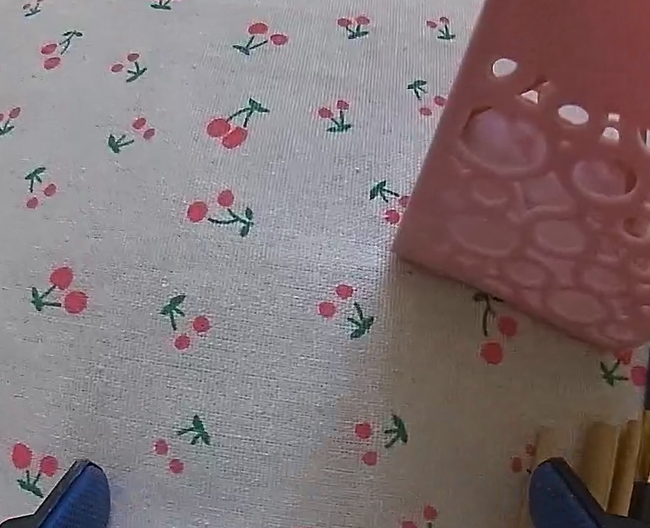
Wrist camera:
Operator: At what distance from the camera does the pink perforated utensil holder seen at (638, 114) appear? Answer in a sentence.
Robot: The pink perforated utensil holder seen at (638, 114) has a depth from the camera of 5.7 cm.
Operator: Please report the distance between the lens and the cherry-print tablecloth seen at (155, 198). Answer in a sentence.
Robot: The cherry-print tablecloth seen at (155, 198) lies at roughly 13.1 cm from the camera.
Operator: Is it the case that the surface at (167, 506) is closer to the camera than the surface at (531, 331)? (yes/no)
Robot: Yes.
